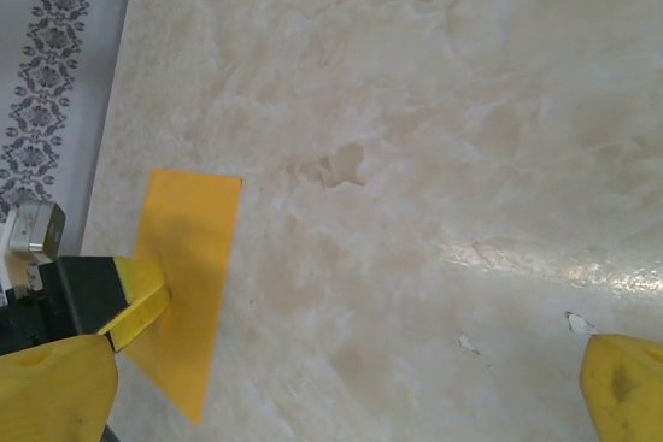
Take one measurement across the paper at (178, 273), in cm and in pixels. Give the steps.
Physical span ≈ 19.4 cm
Edges: (160, 386), (195, 174)
Span in pixels = √((195 − 160)² + (386 − 174)²) = 215 px
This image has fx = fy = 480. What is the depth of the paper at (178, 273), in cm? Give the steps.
Distance from the camera = focal length × physical span / span in pixels = 480 × 19.4 / 215 = 43.3 cm
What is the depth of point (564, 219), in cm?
19.3
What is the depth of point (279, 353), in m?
0.310
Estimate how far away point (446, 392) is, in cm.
21.8
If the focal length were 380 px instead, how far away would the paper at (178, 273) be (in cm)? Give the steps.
Distance from the camera = focal length × physical span / span in pixels = 380 × 19.4 / 215 = 34.3 cm
